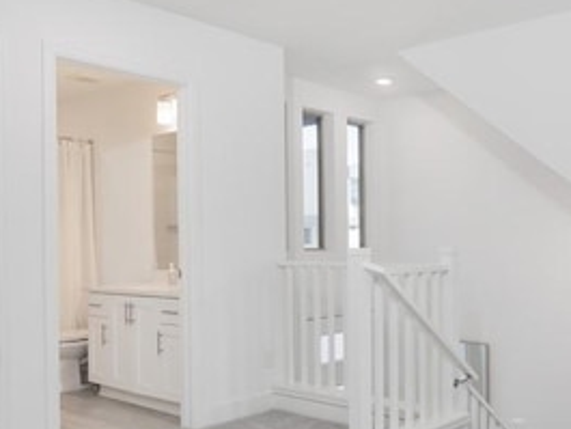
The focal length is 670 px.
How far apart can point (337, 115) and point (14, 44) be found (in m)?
2.94

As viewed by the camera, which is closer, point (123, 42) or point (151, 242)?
point (123, 42)

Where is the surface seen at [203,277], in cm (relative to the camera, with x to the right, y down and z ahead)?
(-49, 40, 433)

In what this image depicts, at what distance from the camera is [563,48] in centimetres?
407

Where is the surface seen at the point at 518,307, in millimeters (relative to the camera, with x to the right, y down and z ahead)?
(1849, 736, 5054)

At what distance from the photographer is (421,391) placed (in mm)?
3565

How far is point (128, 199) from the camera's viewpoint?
609 centimetres

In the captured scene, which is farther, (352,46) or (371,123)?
(371,123)

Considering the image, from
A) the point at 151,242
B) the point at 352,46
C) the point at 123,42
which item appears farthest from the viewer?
the point at 151,242

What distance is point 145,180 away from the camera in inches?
232

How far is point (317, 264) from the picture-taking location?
4456 mm

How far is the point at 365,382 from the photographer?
10.2ft

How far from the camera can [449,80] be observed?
473 cm

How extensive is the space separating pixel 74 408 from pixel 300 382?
5.74ft

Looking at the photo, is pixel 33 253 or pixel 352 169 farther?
pixel 352 169

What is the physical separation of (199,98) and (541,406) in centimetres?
333

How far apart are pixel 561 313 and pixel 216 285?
8.34 feet

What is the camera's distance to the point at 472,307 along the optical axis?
211 inches

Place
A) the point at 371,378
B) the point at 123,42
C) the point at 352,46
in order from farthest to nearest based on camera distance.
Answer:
the point at 352,46 → the point at 123,42 → the point at 371,378

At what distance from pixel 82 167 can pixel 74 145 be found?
19 cm

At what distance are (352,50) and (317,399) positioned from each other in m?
2.51

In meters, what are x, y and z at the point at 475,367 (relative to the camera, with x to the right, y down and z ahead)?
(1.55, 1.25, 5.22)

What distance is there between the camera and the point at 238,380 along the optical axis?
4438 mm
